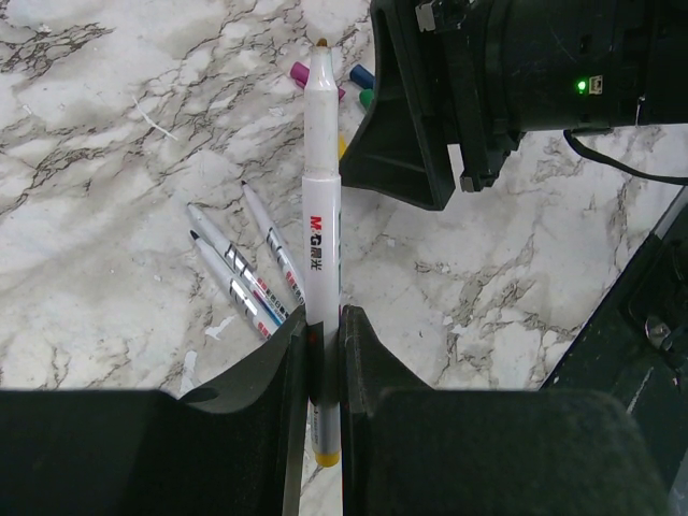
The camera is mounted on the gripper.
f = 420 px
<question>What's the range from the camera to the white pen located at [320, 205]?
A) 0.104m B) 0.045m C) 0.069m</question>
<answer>A)</answer>
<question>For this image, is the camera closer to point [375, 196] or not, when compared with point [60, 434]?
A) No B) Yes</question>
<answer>A)</answer>
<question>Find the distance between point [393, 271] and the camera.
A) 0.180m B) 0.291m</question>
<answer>B)</answer>
